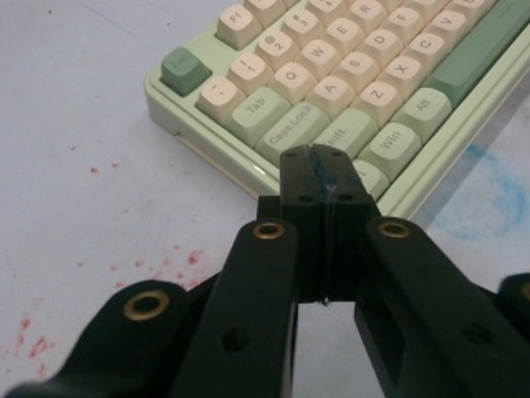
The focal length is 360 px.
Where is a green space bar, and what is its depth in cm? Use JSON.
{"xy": [456, 77], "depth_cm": 15.6}
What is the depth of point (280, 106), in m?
0.160
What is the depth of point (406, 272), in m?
0.065
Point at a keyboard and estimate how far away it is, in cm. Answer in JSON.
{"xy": [375, 78], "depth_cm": 16.7}
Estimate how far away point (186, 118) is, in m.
0.169
